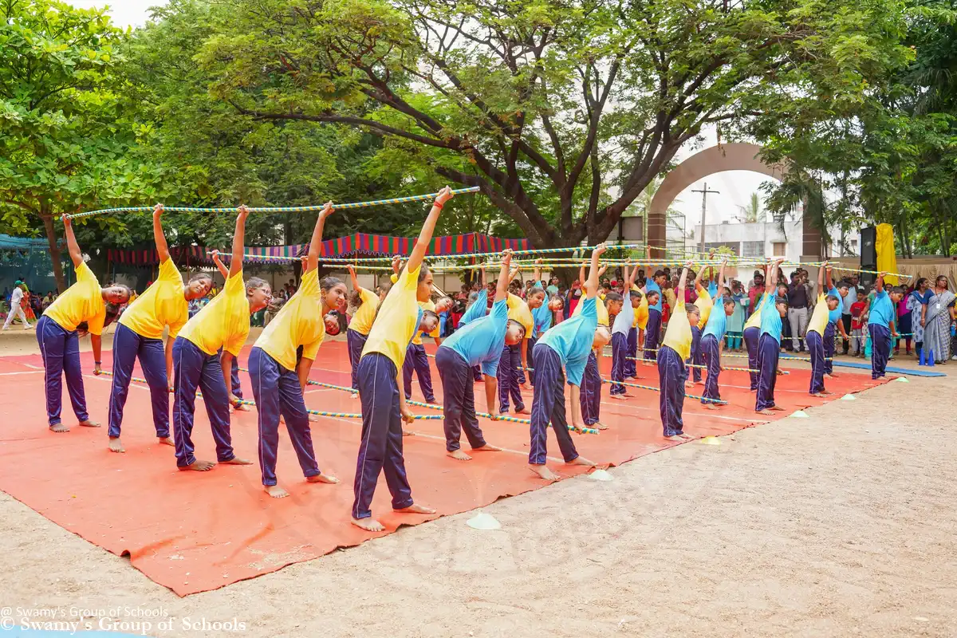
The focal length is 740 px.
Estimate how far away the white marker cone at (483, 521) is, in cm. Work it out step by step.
Opposite edges: (466, 522), (500, 524)
Real span ≈ 22.7 cm
Span in the image = √((500 − 466)² + (524 − 522)²) = 34 px
Distance = focal length × real span ÷ span in the image = 740 × 22.7 ÷ 34 = 494.1 cm
